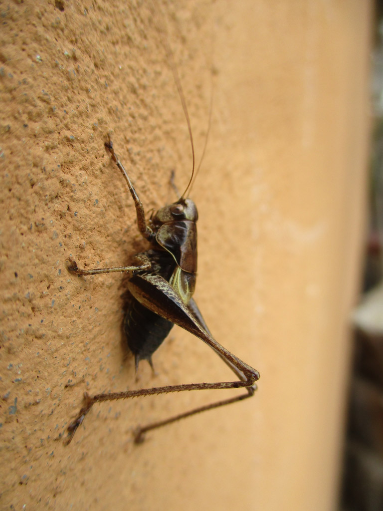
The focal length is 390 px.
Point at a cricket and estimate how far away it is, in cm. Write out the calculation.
Pixel: (164, 296)
Endpoints: (167, 48), (167, 422)
Span in the image = 422 - 48 = 374 px
Physical span: about 3.5 cm
Distance from the camera = focal length * physical span / span in the image = 390 * 3.5 / 374 = 3.6 cm
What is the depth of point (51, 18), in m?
0.03
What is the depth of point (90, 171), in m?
0.03
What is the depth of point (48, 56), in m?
0.03
